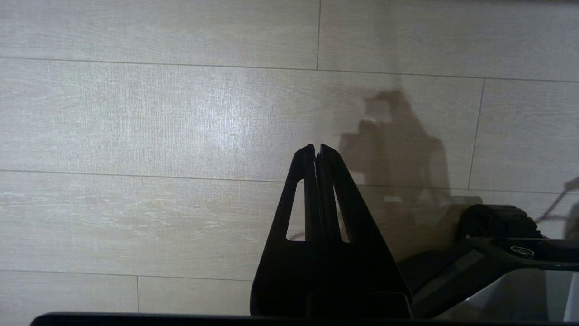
**Question:** Out of the spot at 142,108 and the spot at 482,254, which one is the farther away?
**Answer:** the spot at 142,108

**Question:** Seen from the camera, which is farther off, the spot at 519,243 or the spot at 480,136?
**Answer:** the spot at 480,136

**Question:** camera to the spot at 136,50 distance pls
No need to be exact.
**Answer:** 19 inches

**Question:** Checking: how far is the spot at 22,260 from my camera right now? No need to be exact.
**Answer:** 22 inches

